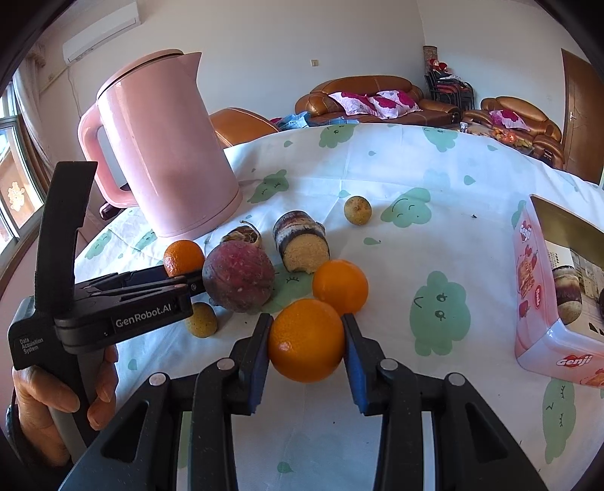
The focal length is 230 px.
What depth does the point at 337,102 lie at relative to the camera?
195.5cm

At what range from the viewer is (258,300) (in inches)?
5.73

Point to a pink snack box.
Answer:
[554, 287]

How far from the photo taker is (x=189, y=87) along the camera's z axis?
182 mm

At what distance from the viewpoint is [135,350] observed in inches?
6.13

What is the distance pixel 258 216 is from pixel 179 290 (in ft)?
0.503

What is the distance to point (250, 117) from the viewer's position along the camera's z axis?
3.503 feet

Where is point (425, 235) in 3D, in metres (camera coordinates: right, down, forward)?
(0.109, -0.022, 0.189)

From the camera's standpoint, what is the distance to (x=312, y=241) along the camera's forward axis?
0.559ft

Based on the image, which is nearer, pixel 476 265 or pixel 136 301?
pixel 136 301

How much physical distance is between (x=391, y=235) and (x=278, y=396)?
0.160 meters

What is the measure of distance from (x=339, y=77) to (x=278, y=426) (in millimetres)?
3183

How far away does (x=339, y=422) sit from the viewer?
10.2 centimetres

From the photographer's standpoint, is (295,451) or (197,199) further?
(197,199)

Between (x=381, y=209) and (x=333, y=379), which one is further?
(x=381, y=209)

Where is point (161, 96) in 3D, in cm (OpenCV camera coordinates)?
(-14.8, -16.9, 15.9)

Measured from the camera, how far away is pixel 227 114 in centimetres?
108.4

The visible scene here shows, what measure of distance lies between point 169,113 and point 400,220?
265mm
